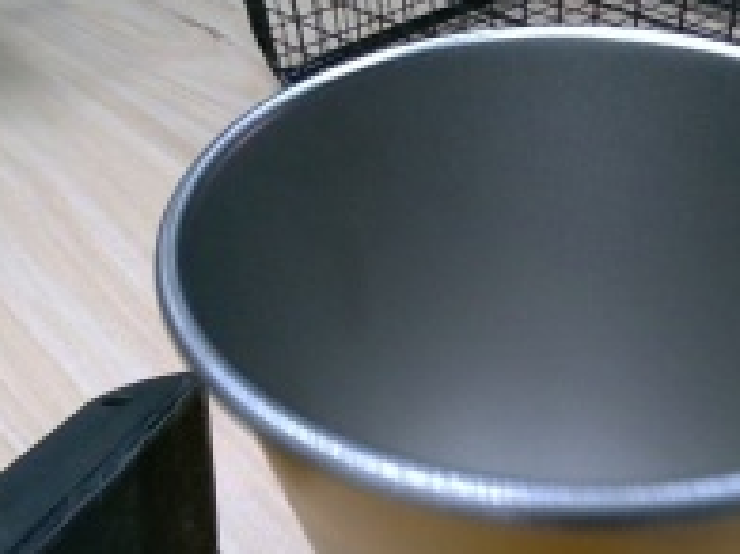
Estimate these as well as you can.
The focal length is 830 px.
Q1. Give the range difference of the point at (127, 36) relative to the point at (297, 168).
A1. 34.7 cm

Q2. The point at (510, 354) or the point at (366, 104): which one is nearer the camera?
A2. the point at (366, 104)

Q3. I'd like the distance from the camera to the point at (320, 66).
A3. 37.7 cm

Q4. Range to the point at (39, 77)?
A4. 41.1 cm

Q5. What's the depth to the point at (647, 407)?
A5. 12.3 cm

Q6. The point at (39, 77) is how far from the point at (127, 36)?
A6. 5.3 cm

